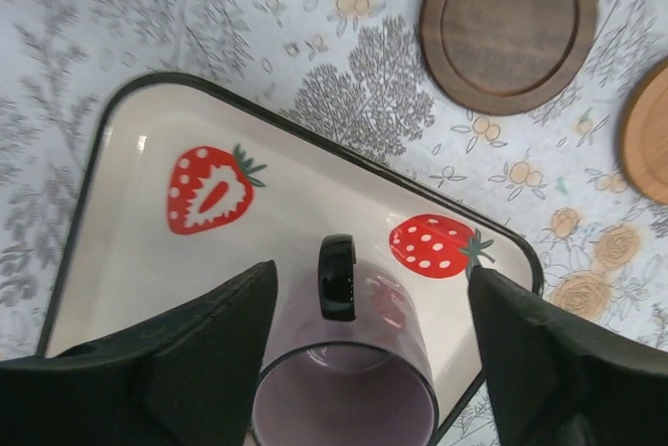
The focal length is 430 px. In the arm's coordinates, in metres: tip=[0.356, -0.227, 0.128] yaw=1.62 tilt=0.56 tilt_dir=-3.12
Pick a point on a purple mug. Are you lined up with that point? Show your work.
Purple mug: at (345, 408)
Where the gripper would land: (371, 200)
Error right in the image: about -0.017 m
Error up in the image: about -0.118 m
Image right, in the arm's axes = (cos(yaw), sin(yaw)) = (cos(1.62), sin(1.62)) = (-0.049, 0.999)
Image up, in the arm's axes = (-sin(yaw), cos(yaw)) = (-0.999, -0.049)
Move = error right * image right + error up * image up = -0.017 * (-0.049, 0.999) + (-0.118) * (-0.999, -0.049) = (0.119, -0.011) m
Target = tip + move = (0.356, -0.227) + (0.119, -0.011) = (0.475, -0.238) m
Distance to move = sqrt(0.119^2 + (-0.011)^2) = 0.120 m
Lined up (within 0.02 m)? 0.120 >= 0.02, so no
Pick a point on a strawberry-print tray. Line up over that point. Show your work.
Strawberry-print tray: at (220, 189)
Where the gripper would land: (371, 200)
Error right in the image: about -0.087 m
Error up in the image: about 0.006 m
Image right, in the arm's axes = (cos(yaw), sin(yaw)) = (cos(1.62), sin(1.62)) = (-0.049, 0.999)
Image up, in the arm's axes = (-sin(yaw), cos(yaw)) = (-0.999, -0.049)
Move = error right * image right + error up * image up = -0.087 * (-0.049, 0.999) + 0.006 * (-0.999, -0.049) = (-0.002, -0.087) m
Target = tip + move = (0.356, -0.227) + (-0.002, -0.087) = (0.354, -0.314) m
Distance to move = sqrt((-0.002)^2 + (-0.087)^2) = 0.087 m
Lined up before moving (within 0.02 m)? 0.087 >= 0.02, so no
